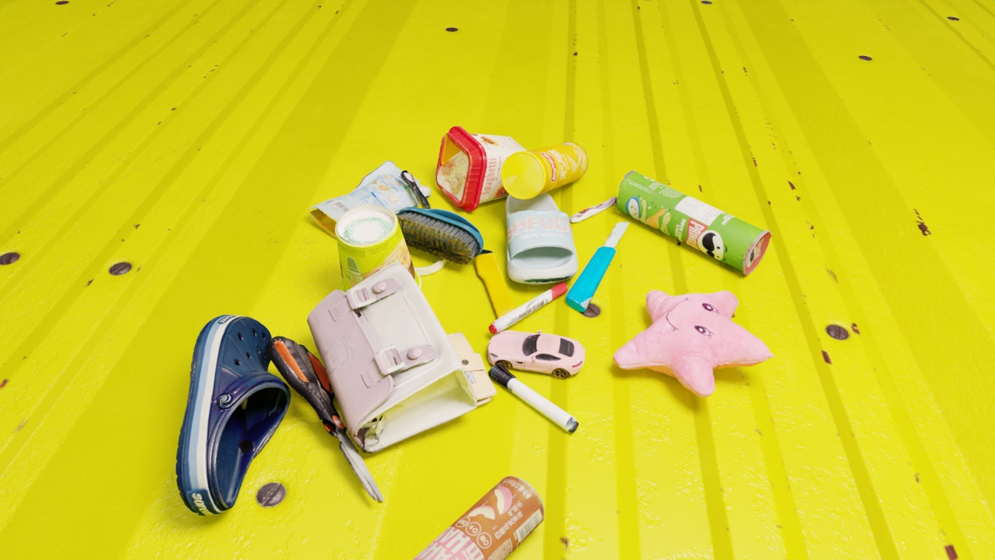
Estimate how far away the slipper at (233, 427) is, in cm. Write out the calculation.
Opposite edges: (250, 317), (217, 514)
True span across the view ~ 21.5 cm
Apparent span = sqrt((250 - 217)**2 + (514 - 317)**2) = 200 px
Focal length ~ 710 px
Depth = focal length * true span / apparent span = 710 * 21.5 / 200 = 76.3 cm
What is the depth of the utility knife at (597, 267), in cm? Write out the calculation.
Opposite edges: (618, 222), (574, 309)
True span across the view ~ 14.4 cm
Apparent span = sqrt((618 - 574)**2 + (309 - 222)**2) = 97 px
Depth = focal length * true span / apparent span = 710 * 14.4 / 97 = 105.4 cm
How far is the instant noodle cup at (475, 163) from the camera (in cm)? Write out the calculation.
Opposite edges: (446, 133), (526, 150)
True span across the view ~ 13.4 cm
Apparent span = sqrt((526 - 446)**2 + (150 - 133)**2) = 82 px
Depth = focal length * true span / apparent span = 710 * 13.4 / 82 = 116.0 cm
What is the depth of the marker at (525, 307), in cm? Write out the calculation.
Opposite edges: (489, 331), (566, 285)
True span across the view ~ 12.1 cm
Apparent span = sqrt((566 - 489)**2 + (331 - 285)**2) = 90 px
Depth = focal length * true span / apparent span = 710 * 12.1 / 90 = 95.5 cm
